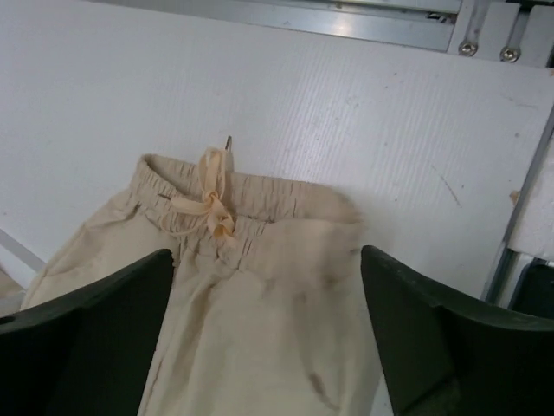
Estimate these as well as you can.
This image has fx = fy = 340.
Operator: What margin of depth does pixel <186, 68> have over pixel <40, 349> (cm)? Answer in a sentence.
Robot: The depth of pixel <186, 68> exceeds that of pixel <40, 349> by 25.9 cm.
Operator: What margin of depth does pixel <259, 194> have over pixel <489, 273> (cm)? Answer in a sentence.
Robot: The depth of pixel <259, 194> exceeds that of pixel <489, 273> by 5.0 cm.
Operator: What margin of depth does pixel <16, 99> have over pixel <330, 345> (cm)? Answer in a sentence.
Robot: The depth of pixel <16, 99> exceeds that of pixel <330, 345> by 13.4 cm.
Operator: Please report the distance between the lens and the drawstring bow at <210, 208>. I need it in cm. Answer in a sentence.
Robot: Judging by eye, the drawstring bow at <210, 208> is 30.0 cm from the camera.
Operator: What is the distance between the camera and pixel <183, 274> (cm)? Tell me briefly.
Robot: From the lens, pixel <183, 274> is about 31.2 cm away.
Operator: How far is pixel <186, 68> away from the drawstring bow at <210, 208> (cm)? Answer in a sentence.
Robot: The distance separating pixel <186, 68> and the drawstring bow at <210, 208> is roughly 13.9 cm.
